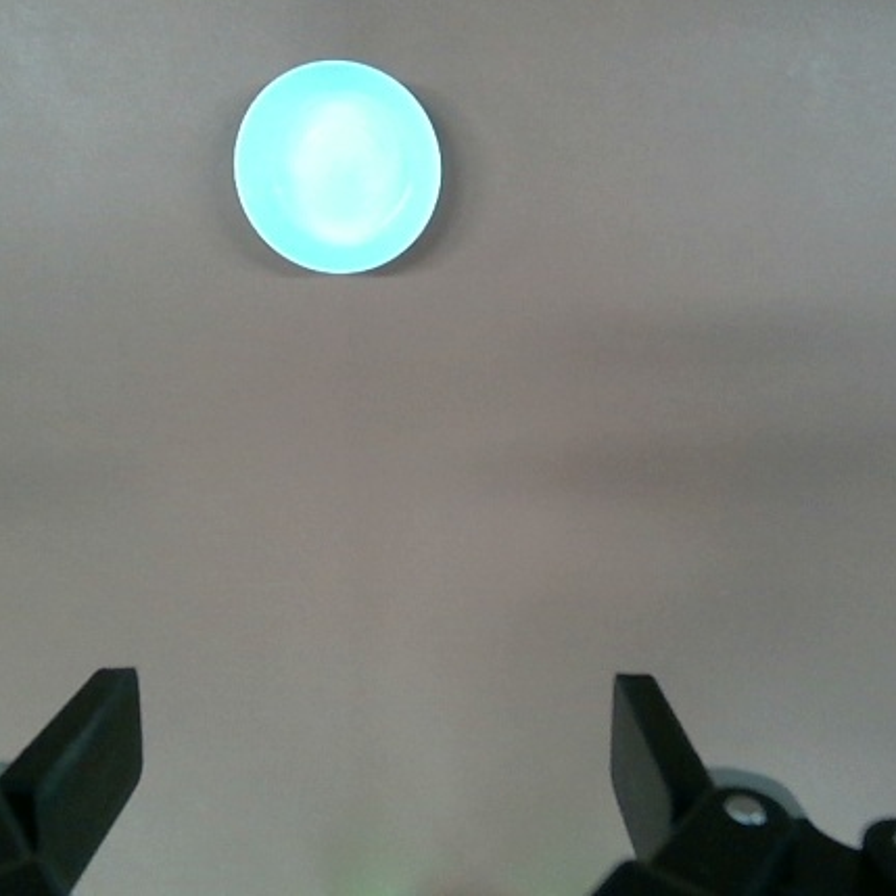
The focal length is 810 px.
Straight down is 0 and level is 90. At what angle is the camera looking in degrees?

19

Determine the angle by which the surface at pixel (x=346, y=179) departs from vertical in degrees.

88

